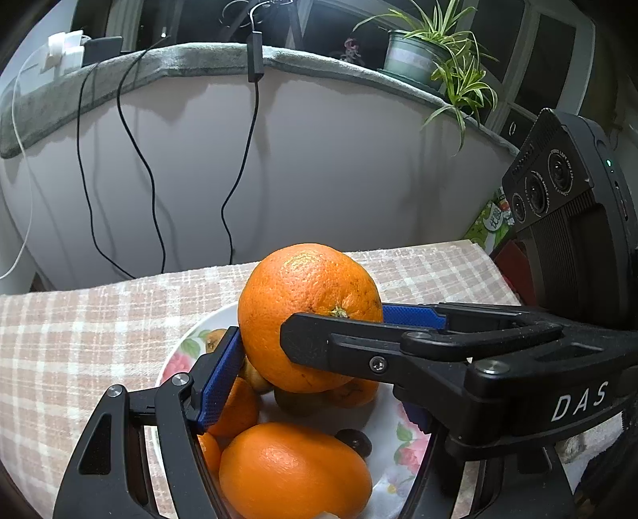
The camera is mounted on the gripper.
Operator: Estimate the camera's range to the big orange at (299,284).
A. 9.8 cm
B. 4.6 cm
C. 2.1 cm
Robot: A
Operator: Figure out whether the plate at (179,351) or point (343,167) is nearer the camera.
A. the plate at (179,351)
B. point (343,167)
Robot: A
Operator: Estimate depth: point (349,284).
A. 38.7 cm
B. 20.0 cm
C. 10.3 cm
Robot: C
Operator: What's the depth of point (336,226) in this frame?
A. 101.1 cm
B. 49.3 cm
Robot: B
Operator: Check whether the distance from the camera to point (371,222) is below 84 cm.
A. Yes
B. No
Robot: A
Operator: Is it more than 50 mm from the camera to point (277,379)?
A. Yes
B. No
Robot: A
